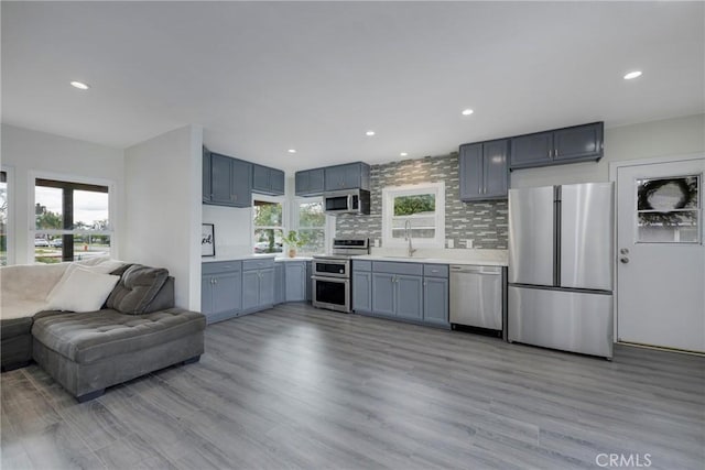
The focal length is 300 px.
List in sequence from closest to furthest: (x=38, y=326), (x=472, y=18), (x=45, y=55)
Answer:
(x=472, y=18), (x=45, y=55), (x=38, y=326)

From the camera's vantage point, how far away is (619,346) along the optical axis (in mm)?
3340

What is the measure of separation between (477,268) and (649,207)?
6.35 feet

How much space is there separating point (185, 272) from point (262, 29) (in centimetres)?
263

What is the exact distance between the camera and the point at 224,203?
4566 millimetres

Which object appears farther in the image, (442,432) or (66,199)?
(66,199)

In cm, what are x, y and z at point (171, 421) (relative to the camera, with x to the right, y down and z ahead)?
(-119, 122, 197)

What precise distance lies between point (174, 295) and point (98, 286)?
0.70m

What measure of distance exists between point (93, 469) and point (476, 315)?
3.59 meters

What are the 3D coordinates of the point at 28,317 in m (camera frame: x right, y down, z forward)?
(-3.00, 0.76, 2.77)

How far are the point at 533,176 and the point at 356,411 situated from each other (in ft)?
11.5

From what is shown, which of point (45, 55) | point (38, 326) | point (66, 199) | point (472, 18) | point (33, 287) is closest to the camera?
point (472, 18)

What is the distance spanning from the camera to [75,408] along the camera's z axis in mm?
2104

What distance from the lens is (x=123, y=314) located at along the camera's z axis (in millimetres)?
2959

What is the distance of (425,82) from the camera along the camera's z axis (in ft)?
8.02

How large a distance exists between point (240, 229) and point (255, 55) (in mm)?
3666

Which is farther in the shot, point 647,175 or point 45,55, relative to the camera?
point 647,175

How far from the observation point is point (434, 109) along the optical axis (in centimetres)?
297

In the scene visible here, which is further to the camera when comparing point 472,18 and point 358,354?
point 358,354

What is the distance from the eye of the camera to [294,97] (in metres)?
2.72

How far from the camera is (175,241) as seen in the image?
3494mm

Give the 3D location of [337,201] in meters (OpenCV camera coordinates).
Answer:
(-0.26, -0.57, 5.16)

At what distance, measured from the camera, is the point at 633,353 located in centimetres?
312
